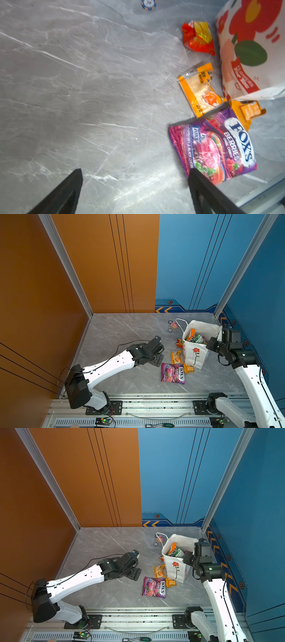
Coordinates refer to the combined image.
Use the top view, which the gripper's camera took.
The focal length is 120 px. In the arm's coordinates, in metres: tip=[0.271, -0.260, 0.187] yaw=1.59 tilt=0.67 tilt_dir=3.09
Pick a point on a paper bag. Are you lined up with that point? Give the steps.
Paper bag: at (267, 55)
Going straight down, the gripper lands at: (130, 148)
Offset right in the image: about 0.205 m
Offset up in the image: about 0.135 m
Image right, in the arm's axes = (cos(yaw), sin(yaw)) = (cos(1.59), sin(1.59)) = (-0.019, 1.000)
Image up, in the arm's axes = (-sin(yaw), cos(yaw)) = (-1.000, -0.019)
Move = offset right * image right + offset up * image up = 0.205 * (-0.019, 1.000) + 0.135 * (-1.000, -0.019) = (-0.139, 0.202) m
Target = tip + move = (0.271, -0.260) + (-0.139, 0.202) = (0.132, -0.058) m
Length of the move = sqrt((-0.139)^2 + 0.202^2) = 0.245 m
Lined up (within 0.02 m)? 0.245 >= 0.02, so no
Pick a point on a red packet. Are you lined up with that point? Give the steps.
Red packet: at (198, 38)
Going straight down, the gripper lands at: (130, 148)
Offset right in the image: about 0.150 m
Offset up in the image: about 0.220 m
Image right, in the arm's axes = (cos(yaw), sin(yaw)) = (cos(1.59), sin(1.59)) = (-0.019, 1.000)
Image up, in the arm's axes = (-sin(yaw), cos(yaw)) = (-1.000, -0.019)
Move = offset right * image right + offset up * image up = 0.150 * (-0.019, 1.000) + 0.220 * (-1.000, -0.019) = (-0.223, 0.146) m
Target = tip + move = (0.271, -0.260) + (-0.223, 0.146) = (0.048, -0.114) m
Length of the move = sqrt((-0.223)^2 + 0.146^2) = 0.267 m
Lined up (within 0.02 m)? 0.267 >= 0.02, so no
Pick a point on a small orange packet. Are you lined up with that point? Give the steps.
Small orange packet: at (247, 112)
Going straight down, the gripper lands at: (130, 148)
Offset right in the image: about 0.262 m
Offset up in the image: about 0.071 m
Image right, in the arm's axes = (cos(yaw), sin(yaw)) = (cos(1.59), sin(1.59)) = (-0.019, 1.000)
Image up, in the arm's axes = (-sin(yaw), cos(yaw)) = (-1.000, -0.019)
Move = offset right * image right + offset up * image up = 0.262 * (-0.019, 1.000) + 0.071 * (-1.000, -0.019) = (-0.076, 0.261) m
Target = tip + move = (0.271, -0.260) + (-0.076, 0.261) = (0.195, 0.001) m
Length of the move = sqrt((-0.076)^2 + 0.261^2) = 0.272 m
Lined up (within 0.02 m)? 0.272 >= 0.02, so no
